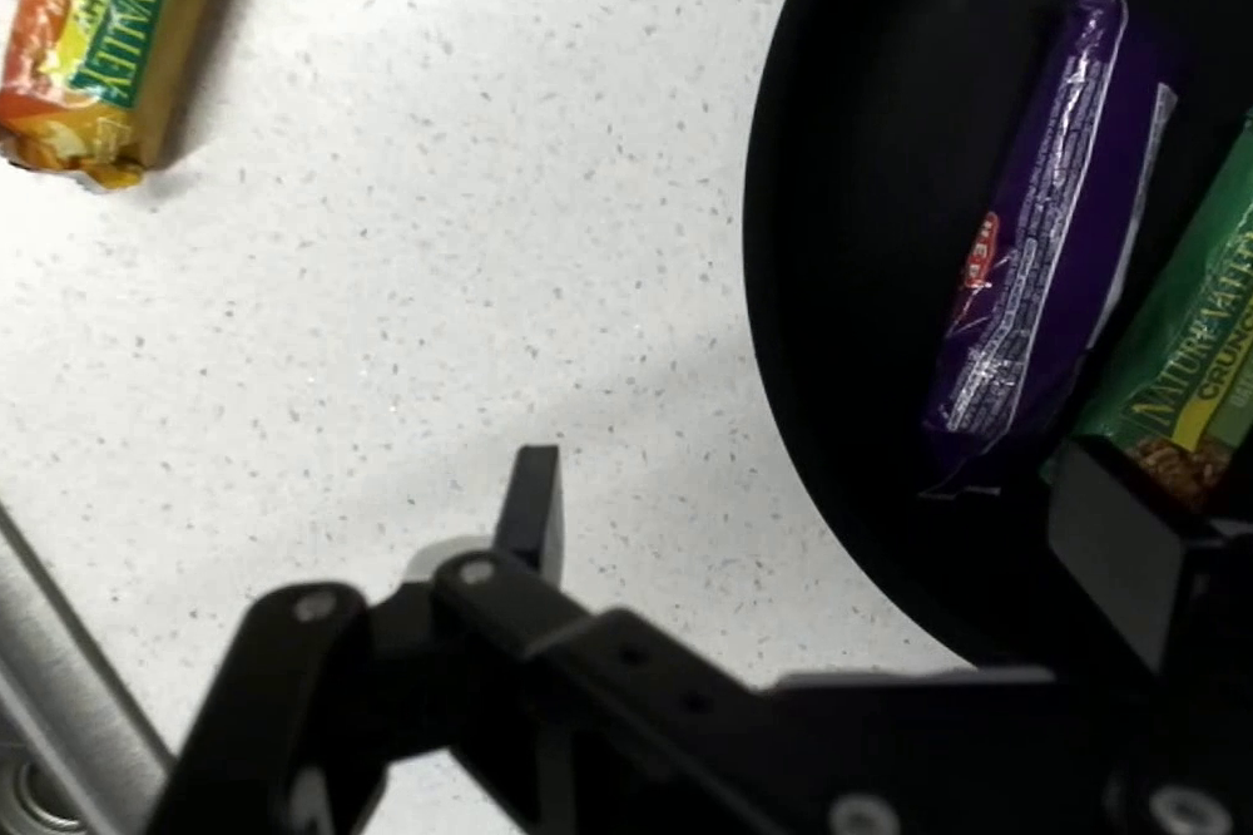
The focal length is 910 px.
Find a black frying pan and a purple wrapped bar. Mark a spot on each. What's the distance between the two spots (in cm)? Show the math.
Black frying pan: pixel (852, 309), depth ≈ 27.1 cm
Purple wrapped bar: pixel (1046, 245), depth ≈ 24.2 cm
Difference in the image plane ≈ 4.7 cm
Depth difference = 27.1 - 24.2 = 2.9 cm
Straight-line distance = √(difference in the image plane² + depth difference²) = √(4.7² + 2.9²) = 5.5 cm
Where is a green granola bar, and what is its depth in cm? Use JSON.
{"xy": [1237, 296], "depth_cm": 24.5}
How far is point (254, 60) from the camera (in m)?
0.266
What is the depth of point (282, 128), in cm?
27.1
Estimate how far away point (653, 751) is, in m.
0.080
